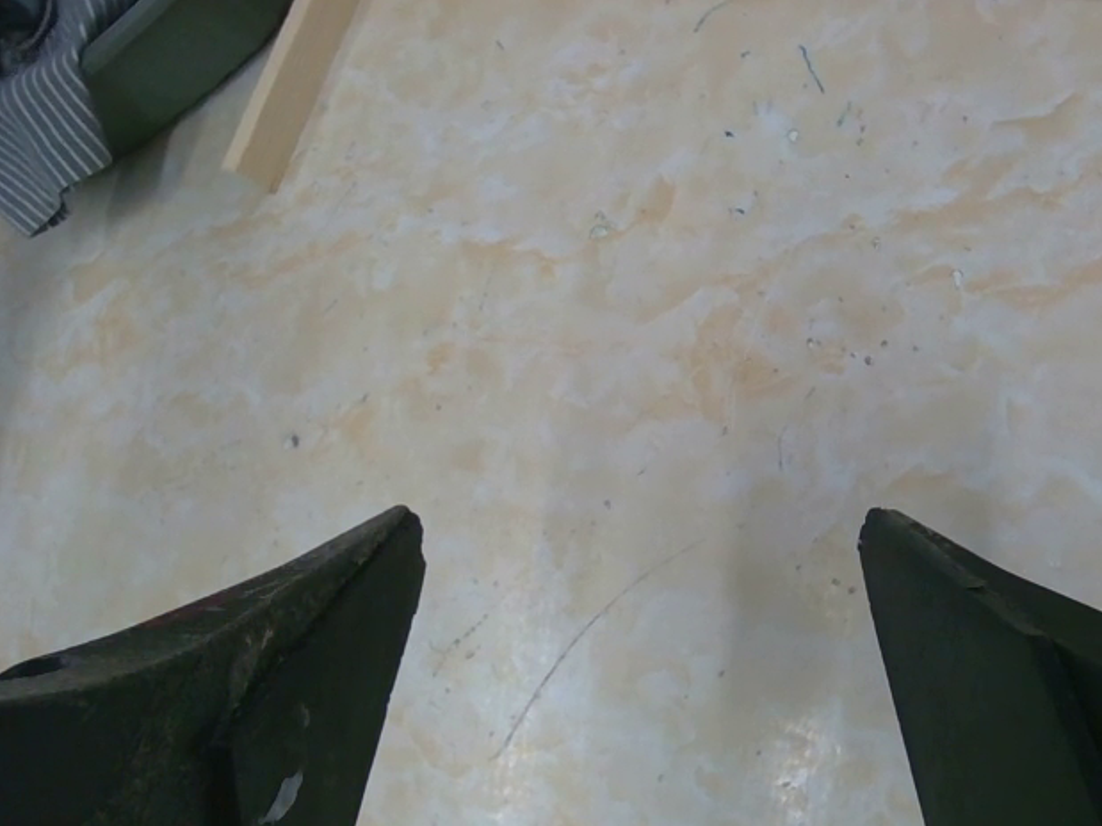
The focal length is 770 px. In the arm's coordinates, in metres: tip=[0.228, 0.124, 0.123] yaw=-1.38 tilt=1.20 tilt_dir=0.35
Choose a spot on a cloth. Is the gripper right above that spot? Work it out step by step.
Cloth: at (24, 148)
Going straight down, the gripper lands at: (783, 581)
Offset right in the image: about -0.360 m
Offset up in the image: about 0.217 m
Image right, in the arm's axes = (cos(yaw), sin(yaw)) = (cos(-1.38), sin(-1.38)) = (0.190, -0.982)
Image up, in the arm's axes = (-sin(yaw), cos(yaw)) = (0.982, 0.190)
Move = offset right * image right + offset up * image up = -0.360 * (0.190, -0.982) + 0.217 * (0.982, 0.190) = (0.145, 0.395) m
New position = tip + move = (0.228, 0.124) + (0.145, 0.395) = (0.373, 0.519) m
Distance to move = sqrt(0.145^2 + 0.395^2) = 0.421 m
Lined up (within 0.02 m)? 0.421 >= 0.02, so no
